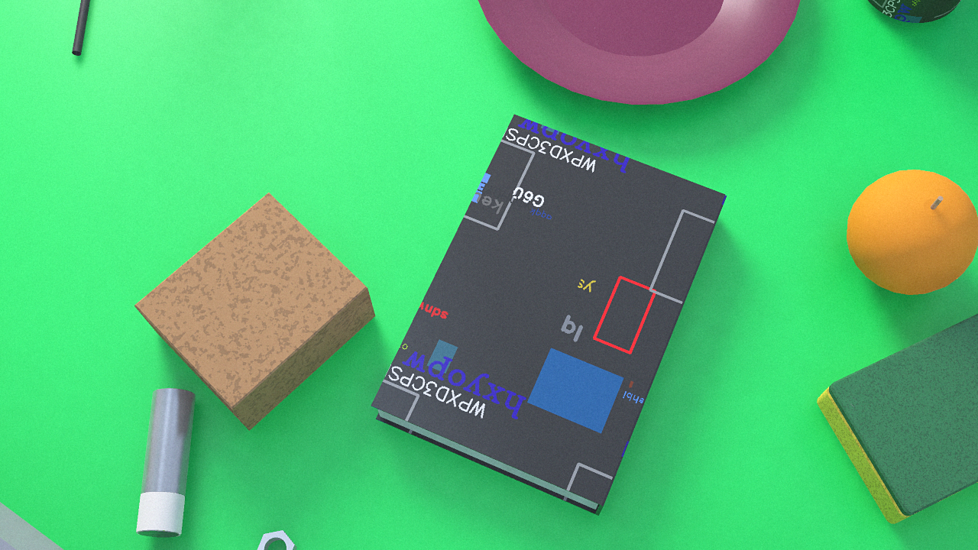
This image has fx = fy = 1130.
1. How far into the scene is point (x=947, y=499), counting from the camera, in mm?
558 mm
2. How far away from the viewer does the box at (x=258, y=309) sit, in mm?
551 mm
3. How much distance separates the camera from the battery at (x=166, y=463), in mm?
544 mm
4. Range to the book at (x=551, y=312), in mm?
567 mm
